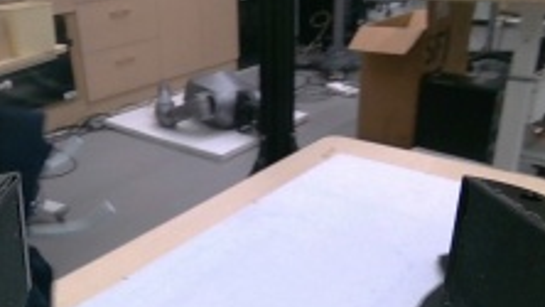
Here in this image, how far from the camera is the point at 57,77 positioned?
2.861m

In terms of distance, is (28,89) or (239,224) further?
(28,89)

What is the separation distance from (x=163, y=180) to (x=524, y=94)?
1.423 metres

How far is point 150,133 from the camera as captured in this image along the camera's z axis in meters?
2.703

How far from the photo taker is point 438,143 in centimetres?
243.0

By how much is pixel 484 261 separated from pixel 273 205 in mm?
549

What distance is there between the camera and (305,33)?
4018 millimetres

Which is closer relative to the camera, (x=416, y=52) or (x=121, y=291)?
(x=121, y=291)

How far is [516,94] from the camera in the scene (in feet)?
7.029

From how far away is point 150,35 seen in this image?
10.698 ft

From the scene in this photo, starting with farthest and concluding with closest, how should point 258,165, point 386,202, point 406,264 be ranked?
point 258,165 > point 386,202 > point 406,264

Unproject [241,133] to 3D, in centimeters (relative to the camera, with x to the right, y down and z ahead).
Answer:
(-16.1, -9.6, 266.1)

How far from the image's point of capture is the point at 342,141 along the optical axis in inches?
34.95

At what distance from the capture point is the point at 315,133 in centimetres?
279.3

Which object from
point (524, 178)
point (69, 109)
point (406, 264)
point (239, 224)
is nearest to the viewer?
point (406, 264)

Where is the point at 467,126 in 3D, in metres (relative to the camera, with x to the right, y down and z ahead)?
(0.778, -0.106, 2.333)

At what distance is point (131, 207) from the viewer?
2022mm

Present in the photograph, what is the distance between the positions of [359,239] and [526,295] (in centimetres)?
49.7

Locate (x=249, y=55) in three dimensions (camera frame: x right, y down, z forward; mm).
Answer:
(-189, -728, 4027)

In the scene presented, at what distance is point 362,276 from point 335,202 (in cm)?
15.2

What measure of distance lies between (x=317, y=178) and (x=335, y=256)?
0.612 feet

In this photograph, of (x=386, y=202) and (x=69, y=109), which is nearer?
(x=386, y=202)

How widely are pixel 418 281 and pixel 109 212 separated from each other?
1659mm
